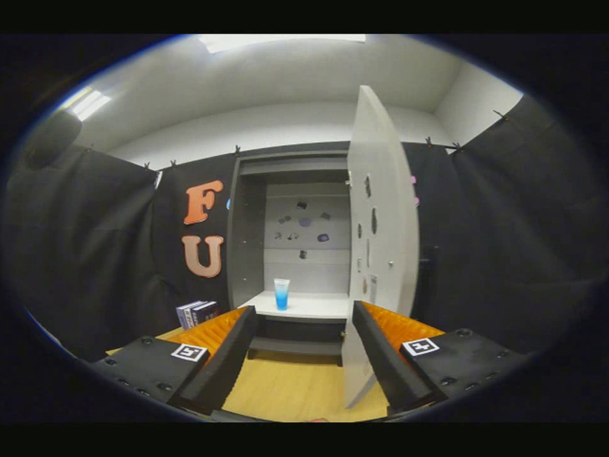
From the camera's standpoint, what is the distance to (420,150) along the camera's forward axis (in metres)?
1.068

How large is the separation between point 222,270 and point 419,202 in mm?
1251

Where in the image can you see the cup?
(281, 294)

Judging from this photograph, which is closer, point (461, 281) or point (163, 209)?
point (461, 281)

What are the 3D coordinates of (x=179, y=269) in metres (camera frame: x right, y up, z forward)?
(-0.903, -0.330, 1.277)

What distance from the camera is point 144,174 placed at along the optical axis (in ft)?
4.186

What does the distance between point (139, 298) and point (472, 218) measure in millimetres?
2313

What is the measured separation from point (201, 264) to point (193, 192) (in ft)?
1.934

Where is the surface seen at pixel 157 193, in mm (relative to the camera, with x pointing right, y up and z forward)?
(-1190, 338, 1366)

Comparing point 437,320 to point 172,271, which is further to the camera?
point 172,271

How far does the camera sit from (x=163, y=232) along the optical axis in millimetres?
1323

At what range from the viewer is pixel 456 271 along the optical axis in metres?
0.911

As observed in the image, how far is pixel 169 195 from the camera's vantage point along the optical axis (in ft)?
4.472

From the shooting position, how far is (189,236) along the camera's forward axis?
128.2 centimetres

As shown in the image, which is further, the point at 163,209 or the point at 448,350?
the point at 163,209

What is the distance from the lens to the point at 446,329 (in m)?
0.857

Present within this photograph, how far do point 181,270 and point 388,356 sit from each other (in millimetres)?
1533

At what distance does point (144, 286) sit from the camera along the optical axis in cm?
117.0
